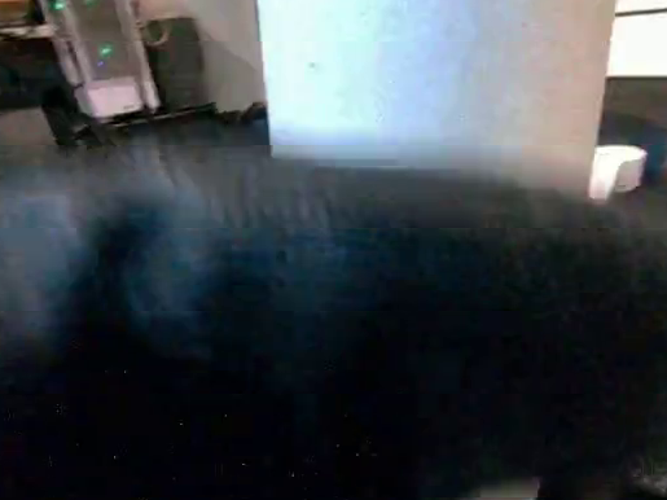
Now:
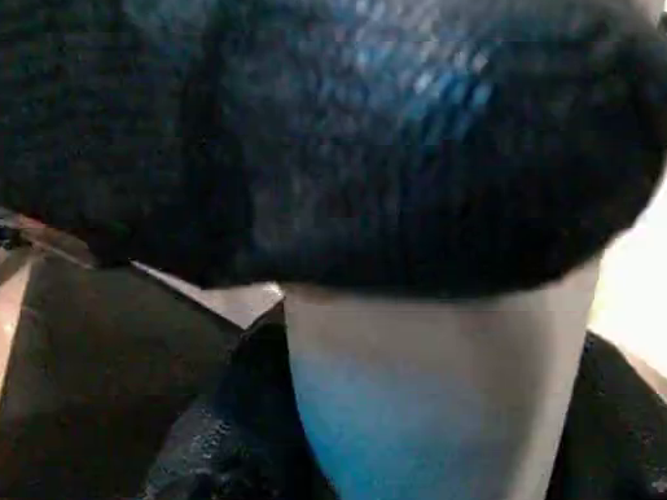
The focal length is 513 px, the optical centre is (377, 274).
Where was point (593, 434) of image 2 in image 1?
on the gripper
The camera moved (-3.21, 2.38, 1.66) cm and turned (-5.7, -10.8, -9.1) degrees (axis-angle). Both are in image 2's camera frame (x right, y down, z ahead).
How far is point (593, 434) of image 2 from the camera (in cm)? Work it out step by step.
Match in image 1: it moves with the camera, so can't triangulate
Depth ≈ 7.0 cm
